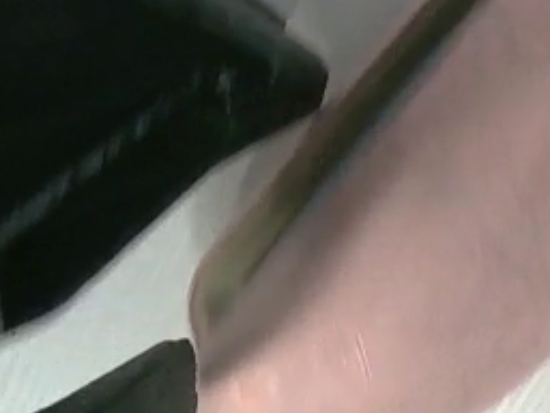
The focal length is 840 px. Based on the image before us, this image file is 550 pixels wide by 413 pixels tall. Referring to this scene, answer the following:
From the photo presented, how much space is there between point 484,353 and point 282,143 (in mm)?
65

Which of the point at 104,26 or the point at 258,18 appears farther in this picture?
the point at 258,18

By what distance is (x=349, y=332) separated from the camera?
177mm

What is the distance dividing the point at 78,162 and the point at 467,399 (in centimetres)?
10.0

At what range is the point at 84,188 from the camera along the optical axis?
0.137 metres

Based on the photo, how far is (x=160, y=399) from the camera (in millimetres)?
136

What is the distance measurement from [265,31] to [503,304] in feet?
0.241

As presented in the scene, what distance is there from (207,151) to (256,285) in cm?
3.8

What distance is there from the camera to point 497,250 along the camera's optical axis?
16.9cm

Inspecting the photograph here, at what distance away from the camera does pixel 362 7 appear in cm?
18.6

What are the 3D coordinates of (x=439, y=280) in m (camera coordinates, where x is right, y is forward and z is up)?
(0.033, 0.172, -0.014)

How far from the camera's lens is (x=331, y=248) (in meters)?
0.174

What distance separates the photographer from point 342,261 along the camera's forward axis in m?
0.174

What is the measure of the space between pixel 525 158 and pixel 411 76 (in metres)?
0.028

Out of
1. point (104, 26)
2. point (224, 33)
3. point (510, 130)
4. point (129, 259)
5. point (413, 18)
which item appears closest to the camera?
point (104, 26)

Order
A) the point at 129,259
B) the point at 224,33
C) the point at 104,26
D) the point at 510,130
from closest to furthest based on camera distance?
the point at 104,26, the point at 224,33, the point at 510,130, the point at 129,259

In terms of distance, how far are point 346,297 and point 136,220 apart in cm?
4.7

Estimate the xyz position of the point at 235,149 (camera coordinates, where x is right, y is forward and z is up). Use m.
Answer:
(-0.007, 0.160, 0.011)

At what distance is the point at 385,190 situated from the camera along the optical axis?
0.555 ft

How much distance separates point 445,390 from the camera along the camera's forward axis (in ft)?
0.598

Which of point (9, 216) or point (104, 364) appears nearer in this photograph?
point (9, 216)

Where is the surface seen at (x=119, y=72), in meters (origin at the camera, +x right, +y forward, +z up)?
(-0.022, 0.127, 0.019)

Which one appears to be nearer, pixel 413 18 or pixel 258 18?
pixel 258 18
